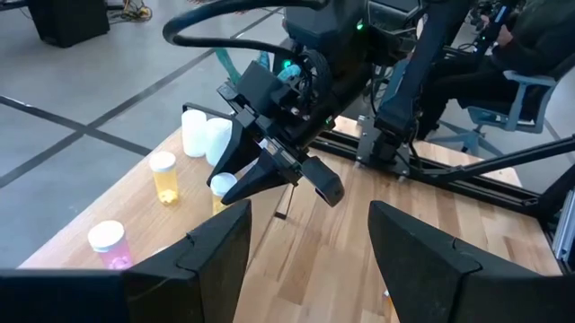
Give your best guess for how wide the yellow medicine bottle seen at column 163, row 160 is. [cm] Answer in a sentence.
The width across the yellow medicine bottle seen at column 163, row 160 works out to 2.3 cm.

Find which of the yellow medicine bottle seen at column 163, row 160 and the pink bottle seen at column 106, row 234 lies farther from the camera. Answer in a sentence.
Comparing the yellow medicine bottle seen at column 163, row 160 with the pink bottle seen at column 106, row 234, the object at greater depth is the yellow medicine bottle.

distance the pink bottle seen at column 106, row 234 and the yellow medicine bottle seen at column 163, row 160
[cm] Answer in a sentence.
In the real scene, the pink bottle seen at column 106, row 234 and the yellow medicine bottle seen at column 163, row 160 are separated by 10.2 cm, point to point.

